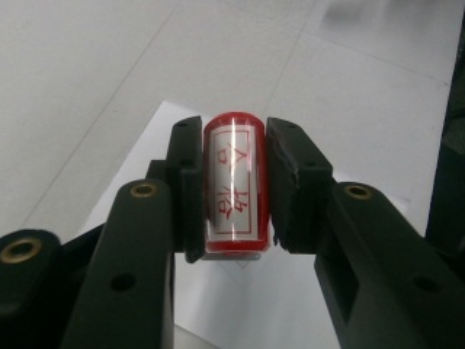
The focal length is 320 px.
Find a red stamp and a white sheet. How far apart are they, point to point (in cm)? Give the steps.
Red stamp: at (236, 181), depth: about 10.2 cm
White sheet: at (253, 306), depth: about 15.4 cm
Difference across the image: about 6.4 cm
Depth difference = 15.4 - 10.2 = 5.2 cm
Straight-line distance = sqrt(difference across the image^2 + depth difference^2) = sqrt(6.4^2 + 5.2^2) = 8.2 cm
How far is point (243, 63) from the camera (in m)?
0.214
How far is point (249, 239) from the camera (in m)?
0.099
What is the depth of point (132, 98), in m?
0.200
